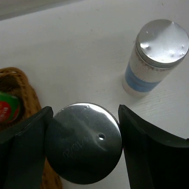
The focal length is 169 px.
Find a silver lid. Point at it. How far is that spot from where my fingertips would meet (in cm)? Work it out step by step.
Where the fingertips would meet: at (85, 109), depth ≈ 14.9 cm
Silver lid: at (82, 148), depth ≈ 10.4 cm
Ahead = object depth - fingertip depth = 10.4 - 14.9 = -4.5 cm
Right of the fingertips ≈ 0.0 cm
Down from the fingertips ≈ 1.8 cm
Distance = √(ahead² + right² + down²) = √((-4.5)² + 0.0² + 1.8²) = 4.8 cm
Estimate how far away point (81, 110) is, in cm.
11.2
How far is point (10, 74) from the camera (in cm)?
28.4
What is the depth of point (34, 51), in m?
0.37
